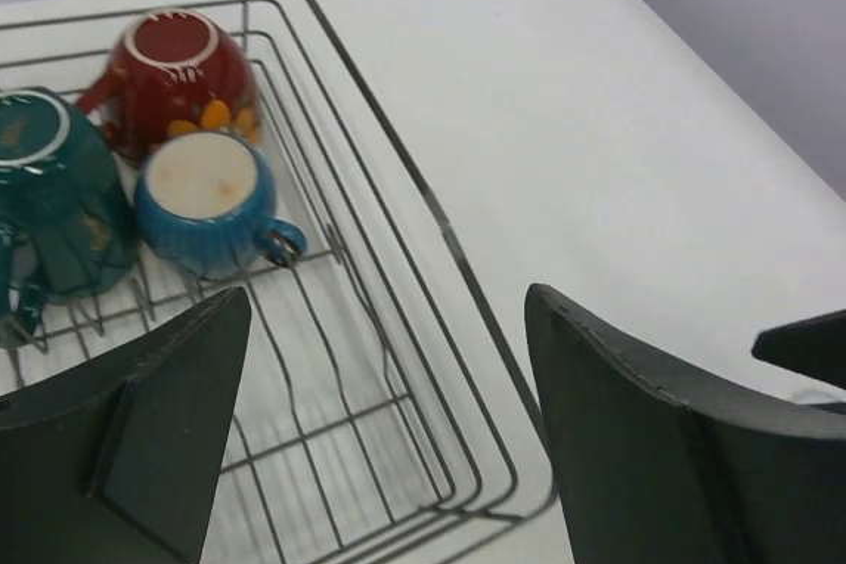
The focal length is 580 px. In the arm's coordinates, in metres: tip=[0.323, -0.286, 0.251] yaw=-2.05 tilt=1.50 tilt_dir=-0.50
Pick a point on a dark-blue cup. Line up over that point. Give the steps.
Dark-blue cup: at (204, 197)
Going straight down, the gripper lands at: (311, 489)
Gap right in the picture ~ -0.078 m
Gap up in the picture ~ 0.133 m
Picture right, in the arm's axes = (cos(yaw), sin(yaw)) = (cos(-2.05), sin(-2.05)) = (-0.461, -0.887)
Picture up, in the arm's axes = (-sin(yaw), cos(yaw)) = (0.887, -0.461)
Move = gap right * picture right + gap up * picture up = -0.078 * (-0.461, -0.887) + 0.133 * (0.887, -0.461) = (0.154, 0.008) m
New position = tip + move = (0.323, -0.286) + (0.154, 0.008) = (0.477, -0.278) m
Length of the move = sqrt(0.154**2 + 0.008**2) = 0.154 m
Lined up before moving (within 0.02 m)? 0.154 >= 0.02, so no
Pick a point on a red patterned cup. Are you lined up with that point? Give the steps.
Red patterned cup: at (177, 77)
Going straight down, the gripper lands at: (311, 489)
Gap right in the picture ~ -0.108 m
Gap up in the picture ~ 0.210 m
Picture right, in the arm's axes = (cos(yaw), sin(yaw)) = (cos(-2.05), sin(-2.05)) = (-0.461, -0.887)
Picture up, in the arm's axes = (-sin(yaw), cos(yaw)) = (0.887, -0.461)
Move = gap right * picture right + gap up * picture up = -0.108 * (-0.461, -0.887) + 0.210 * (0.887, -0.461) = (0.236, -0.001) m
New position = tip + move = (0.323, -0.286) + (0.236, -0.001) = (0.559, -0.287) m
Length of the move = sqrt(0.236**2 + (-0.001)**2) = 0.236 m
Lined up (within 0.02 m)? 0.236 >= 0.02, so no
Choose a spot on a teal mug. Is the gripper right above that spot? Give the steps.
Teal mug: at (34, 180)
Going straight down, the gripper lands at: (311, 489)
Gap right in the picture ~ -0.148 m
Gap up in the picture ~ 0.101 m
Picture right, in the arm's axes = (cos(yaw), sin(yaw)) = (cos(-2.05), sin(-2.05)) = (-0.461, -0.887)
Picture up, in the arm's axes = (-sin(yaw), cos(yaw)) = (0.887, -0.461)
Move = gap right * picture right + gap up * picture up = -0.148 * (-0.461, -0.887) + 0.101 * (0.887, -0.461) = (0.158, 0.085) m
New position = tip + move = (0.323, -0.286) + (0.158, 0.085) = (0.481, -0.201) m
Length of the move = sqrt(0.158**2 + 0.085**2) = 0.179 m
Lined up (within 0.02 m)? 0.179 >= 0.02, so no
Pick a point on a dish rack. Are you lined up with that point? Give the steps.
Dish rack: at (384, 439)
Going straight down, the gripper lands at: (311, 489)
Gap right in the picture ~ 0.042 m
Gap up in the picture ~ 0.031 m
Picture right, in the arm's axes = (cos(yaw), sin(yaw)) = (cos(-2.05), sin(-2.05)) = (-0.461, -0.887)
Picture up, in the arm's axes = (-sin(yaw), cos(yaw)) = (0.887, -0.461)
Move = gap right * picture right + gap up * picture up = 0.042 * (-0.461, -0.887) + 0.031 * (0.887, -0.461) = (0.008, -0.052) m
New position = tip + move = (0.323, -0.286) + (0.008, -0.052) = (0.331, -0.338) m
Length of the move = sqrt(0.008**2 + (-0.052)**2) = 0.053 m
Lined up (within 0.02 m)? 0.053 >= 0.02, so no
